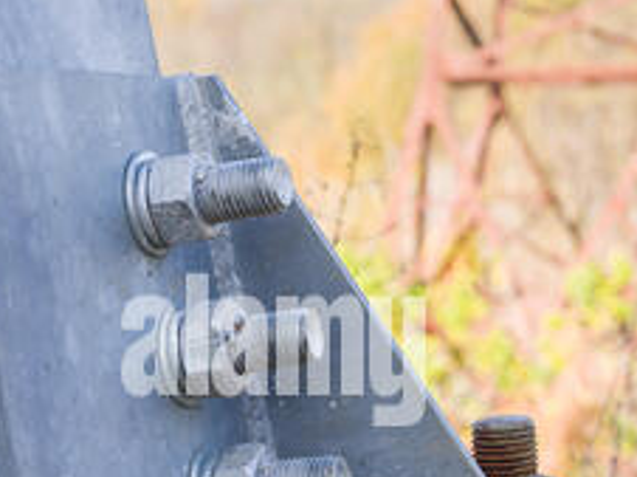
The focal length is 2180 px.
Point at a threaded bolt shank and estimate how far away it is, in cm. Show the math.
Position in the image: (243, 190)
Edge pixels: (195, 198), (291, 182)
Size in pixels = √((291 − 195)² + (198 − 182)²) = 97 px
Real size ≈ 4.1 cm
Distance = focal length × real size ÷ size in pixels = 2180 × 4.1 ÷ 97 = 92.1 cm
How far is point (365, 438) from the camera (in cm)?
99.9
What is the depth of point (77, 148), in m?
0.885
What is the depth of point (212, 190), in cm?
91.9
